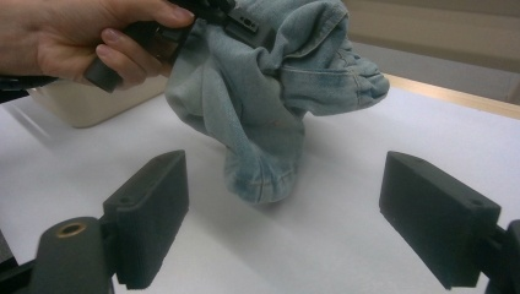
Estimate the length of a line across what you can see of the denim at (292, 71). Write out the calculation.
Actual span ≈ 13.2 cm
Edges: (206, 134), (346, 34)
Span in the image = sqrt((346 - 206)^2 + (134 - 34)^2) = 172 px
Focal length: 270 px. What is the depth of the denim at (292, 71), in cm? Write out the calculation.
Distance = focal length * actual span / span in the image = 270 * 13.2 / 172 = 20.7 cm
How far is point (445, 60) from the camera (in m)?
1.832
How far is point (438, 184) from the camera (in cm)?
7.5
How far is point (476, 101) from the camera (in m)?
0.503
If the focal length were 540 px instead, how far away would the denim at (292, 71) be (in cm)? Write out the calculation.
Distance = focal length * actual span / span in the image = 540 * 13.2 / 172 = 41.4 cm
